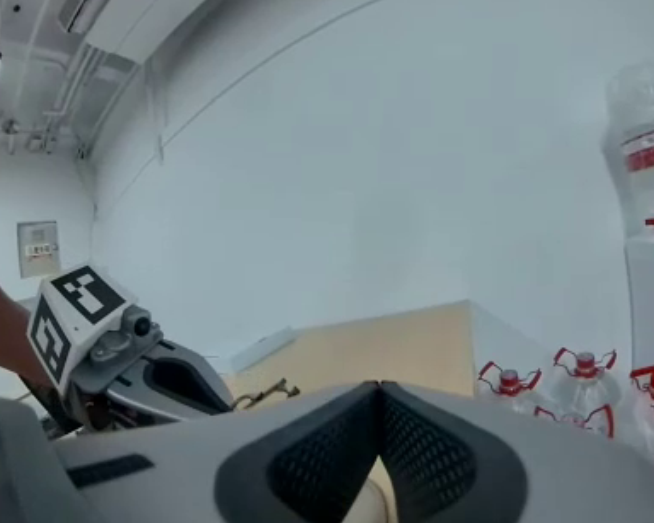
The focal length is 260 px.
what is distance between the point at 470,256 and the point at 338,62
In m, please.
~1.019 m

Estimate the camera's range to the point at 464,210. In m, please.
Maybe 0.805 m.

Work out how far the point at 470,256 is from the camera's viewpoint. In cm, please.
Estimated at 81.0 cm.

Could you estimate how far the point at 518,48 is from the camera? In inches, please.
24.2 in from the camera.

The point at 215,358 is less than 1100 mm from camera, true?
yep

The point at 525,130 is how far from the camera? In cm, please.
About 66.1 cm from the camera.

